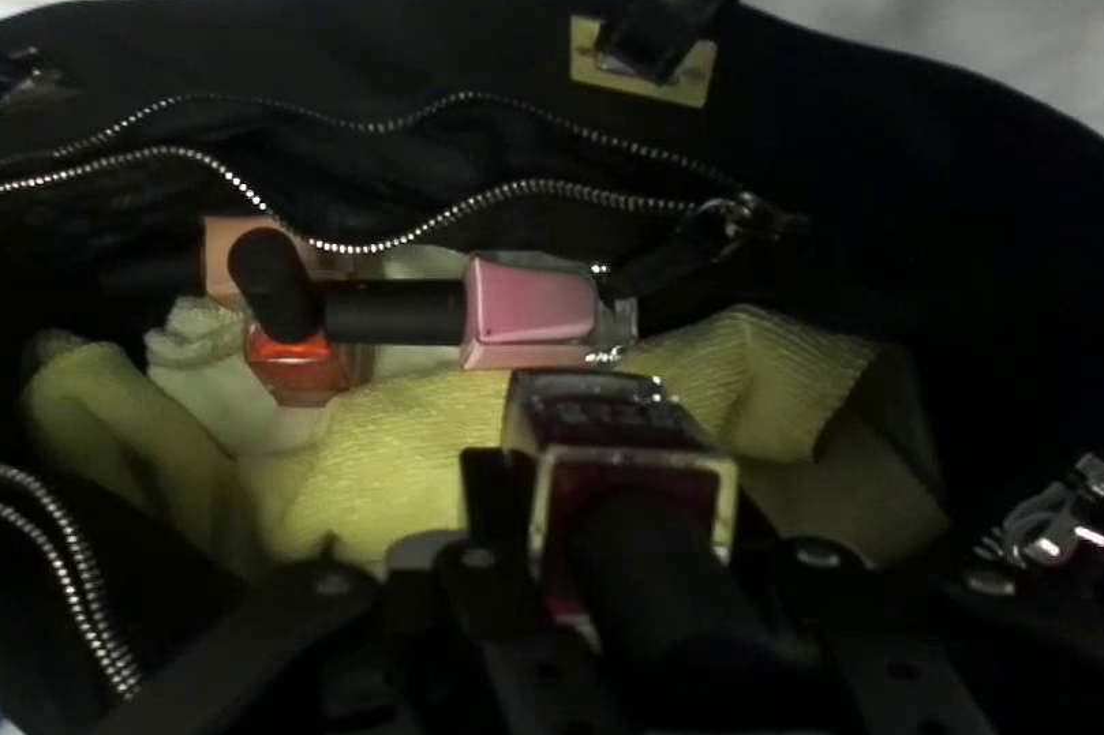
(1) Is the left half of the image free of the black cap seen at [268, 269]?
Solution: No.
(2) Which side should I shove the black cap seen at [268, 269] from, right or left, so it slides out of the frame across the more distant side edge?
Solution: Left.
